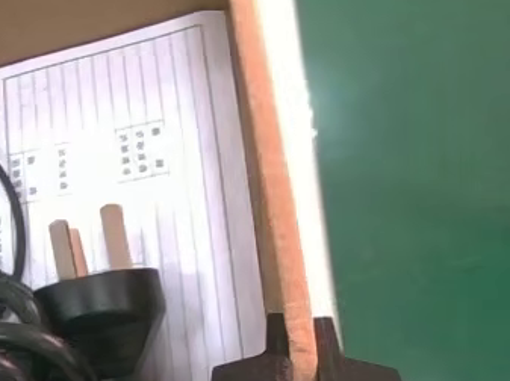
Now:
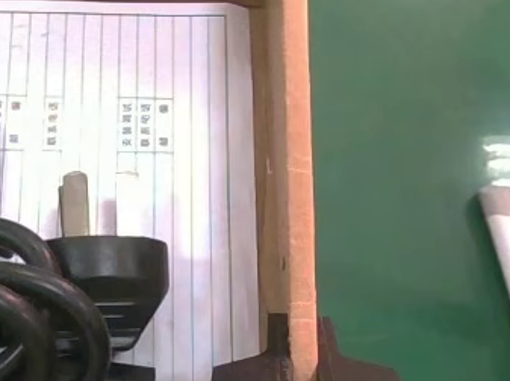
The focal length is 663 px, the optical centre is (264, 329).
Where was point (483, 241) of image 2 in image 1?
out of view
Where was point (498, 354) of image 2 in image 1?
out of view
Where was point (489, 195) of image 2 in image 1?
out of view
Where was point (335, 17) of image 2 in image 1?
out of view
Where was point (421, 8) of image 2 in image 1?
out of view
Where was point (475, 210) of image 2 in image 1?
out of view
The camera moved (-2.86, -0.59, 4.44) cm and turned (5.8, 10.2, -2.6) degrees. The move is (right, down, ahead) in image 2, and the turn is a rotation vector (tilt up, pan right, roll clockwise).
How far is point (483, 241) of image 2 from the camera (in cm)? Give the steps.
In image 1: out of view, so can't triangulate
Depth by eye ~ 96.8 cm
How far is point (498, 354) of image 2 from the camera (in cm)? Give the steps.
In image 1: out of view, so can't triangulate
Depth by eye ~ 93.1 cm
